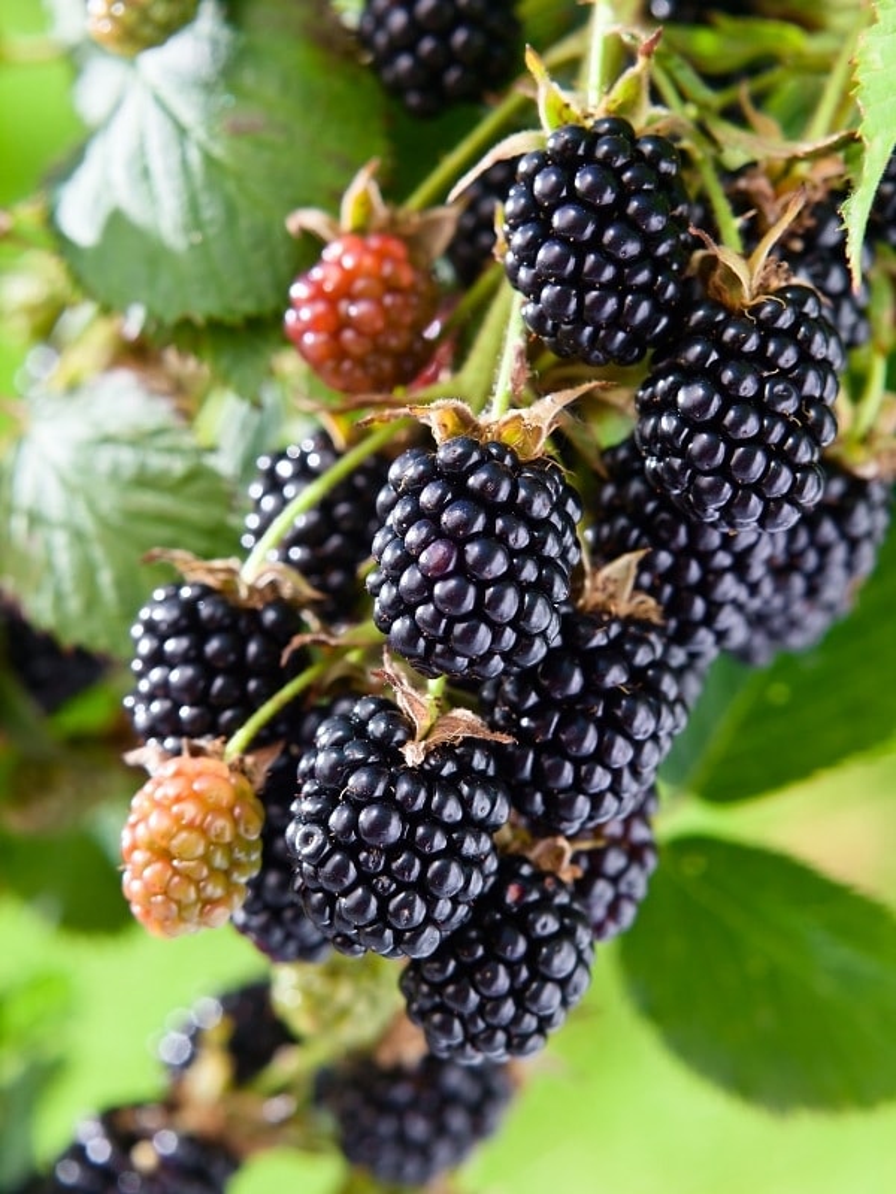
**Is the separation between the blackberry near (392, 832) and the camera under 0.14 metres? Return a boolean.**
false

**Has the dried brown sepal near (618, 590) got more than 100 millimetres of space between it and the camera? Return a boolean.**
true

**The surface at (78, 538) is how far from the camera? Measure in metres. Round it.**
0.28 metres

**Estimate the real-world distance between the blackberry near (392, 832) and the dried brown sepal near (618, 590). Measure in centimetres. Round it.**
4 centimetres

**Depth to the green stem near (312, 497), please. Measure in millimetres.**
220 millimetres

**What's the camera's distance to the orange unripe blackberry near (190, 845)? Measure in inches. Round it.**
8 inches

